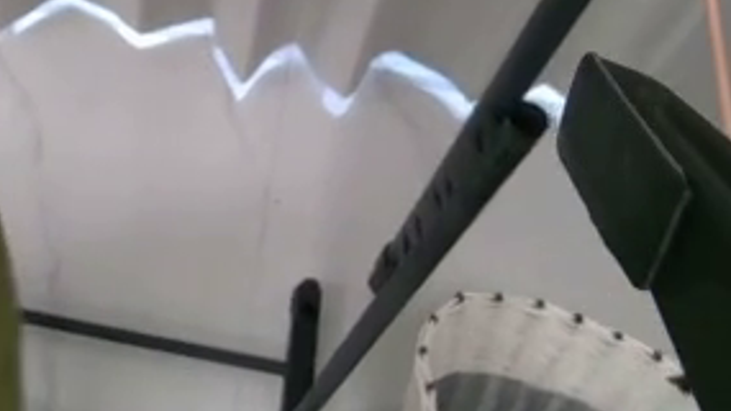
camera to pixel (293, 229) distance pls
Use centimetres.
127.1 centimetres, roughly.
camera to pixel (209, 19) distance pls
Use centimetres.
136.1 centimetres, roughly.
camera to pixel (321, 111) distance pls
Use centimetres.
138.3 centimetres, roughly.
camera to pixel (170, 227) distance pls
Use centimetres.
122.1 centimetres, roughly.
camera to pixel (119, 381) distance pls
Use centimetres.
110.3 centimetres, roughly.
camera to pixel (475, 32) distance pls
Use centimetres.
135.9 centimetres, roughly.
